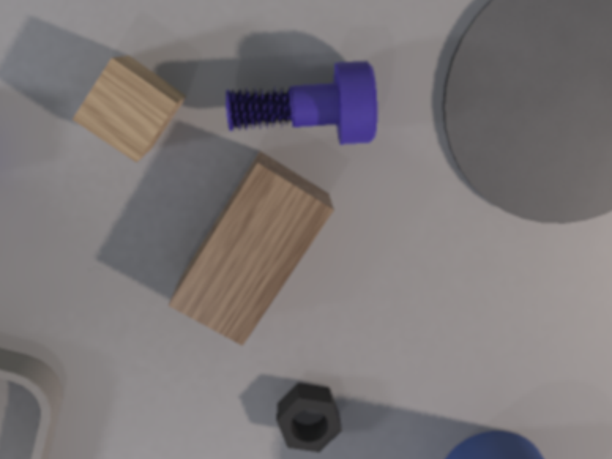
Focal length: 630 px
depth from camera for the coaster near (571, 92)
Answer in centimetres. 24.8 centimetres
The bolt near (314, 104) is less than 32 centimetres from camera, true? Yes
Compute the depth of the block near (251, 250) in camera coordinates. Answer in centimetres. 24.0 centimetres
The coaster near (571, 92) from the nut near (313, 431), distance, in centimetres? 18.3 centimetres
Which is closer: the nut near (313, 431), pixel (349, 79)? Pixel (349, 79)
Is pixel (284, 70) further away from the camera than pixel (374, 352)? No
